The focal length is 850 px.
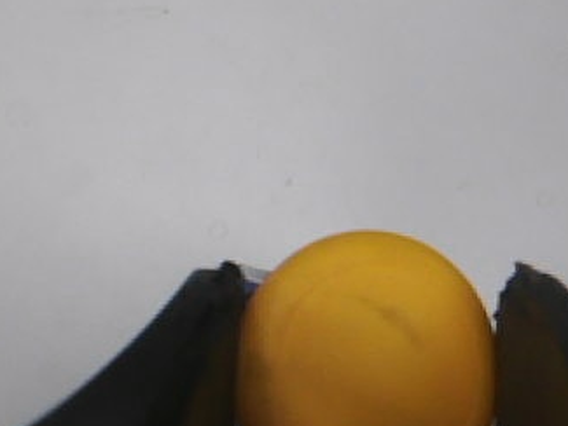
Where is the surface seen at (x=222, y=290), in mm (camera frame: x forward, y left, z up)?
(119, 8, -10)

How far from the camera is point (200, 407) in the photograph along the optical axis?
10.3 cm

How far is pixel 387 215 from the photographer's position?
264mm

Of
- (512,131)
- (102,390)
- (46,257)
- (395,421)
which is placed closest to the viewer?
(102,390)

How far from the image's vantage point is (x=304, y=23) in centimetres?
27.5

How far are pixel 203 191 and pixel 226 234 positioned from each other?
0.01 metres

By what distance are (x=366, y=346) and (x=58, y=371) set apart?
0.15m

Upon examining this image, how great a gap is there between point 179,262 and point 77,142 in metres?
0.05

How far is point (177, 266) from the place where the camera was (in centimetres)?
25.4

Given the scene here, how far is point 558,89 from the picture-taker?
279 mm

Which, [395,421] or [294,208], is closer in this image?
[395,421]

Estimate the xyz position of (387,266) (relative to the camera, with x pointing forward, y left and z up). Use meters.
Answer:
(0.123, -0.015, -0.008)

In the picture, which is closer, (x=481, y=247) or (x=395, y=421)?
(x=395, y=421)

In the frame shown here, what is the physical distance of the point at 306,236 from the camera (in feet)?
0.85

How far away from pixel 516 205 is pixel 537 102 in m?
0.04

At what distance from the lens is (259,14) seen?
0.900 ft

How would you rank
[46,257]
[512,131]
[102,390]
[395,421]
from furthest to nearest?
[512,131], [46,257], [395,421], [102,390]

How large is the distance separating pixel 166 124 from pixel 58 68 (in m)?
0.04

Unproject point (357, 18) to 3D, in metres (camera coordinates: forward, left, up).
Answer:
(0.278, -0.024, 0.064)

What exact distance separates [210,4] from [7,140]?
0.241ft

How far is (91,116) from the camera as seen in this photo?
26.1cm

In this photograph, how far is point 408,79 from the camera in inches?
10.81

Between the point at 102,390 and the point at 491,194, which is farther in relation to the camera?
the point at 491,194
